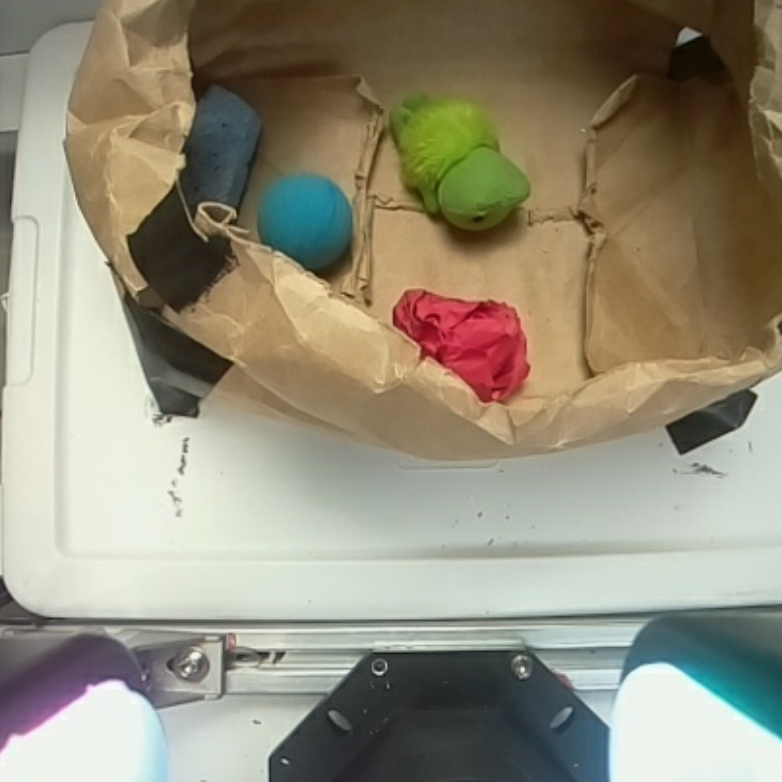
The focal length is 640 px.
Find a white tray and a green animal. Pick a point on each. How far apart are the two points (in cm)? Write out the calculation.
White tray: pixel (219, 517), depth ≈ 28.7 cm
Green animal: pixel (455, 165), depth ≈ 27.2 cm
Difference in the image plane ≈ 18.5 cm
Depth difference = 28.7 - 27.2 = 1.5 cm
Total distance = sqrt(difference in the image plane^2 + depth difference^2) = sqrt(18.5^2 + 1.5^2) = 18.6 cm
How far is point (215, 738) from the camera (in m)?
0.283
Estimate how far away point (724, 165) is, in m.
0.281
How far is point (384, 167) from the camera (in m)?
0.299
